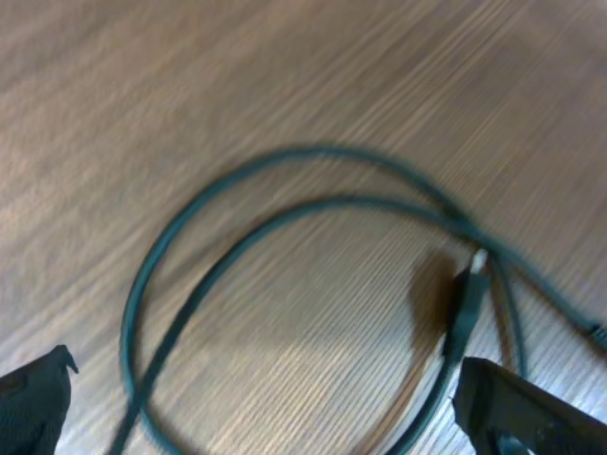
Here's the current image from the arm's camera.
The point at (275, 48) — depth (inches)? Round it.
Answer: The depth of the point at (275, 48) is 8 inches.
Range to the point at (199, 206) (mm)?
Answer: The distance from the camera to the point at (199, 206) is 185 millimetres.
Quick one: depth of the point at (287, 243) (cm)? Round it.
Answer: In camera coordinates, the point at (287, 243) has a depth of 19 centimetres.
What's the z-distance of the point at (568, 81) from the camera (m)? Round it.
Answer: The point at (568, 81) sits 0.25 metres from the camera.
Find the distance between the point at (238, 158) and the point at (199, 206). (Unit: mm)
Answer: Taking depth into account, the point at (238, 158) and the point at (199, 206) are 30 millimetres apart.
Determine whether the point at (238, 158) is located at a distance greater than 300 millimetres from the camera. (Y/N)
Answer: N
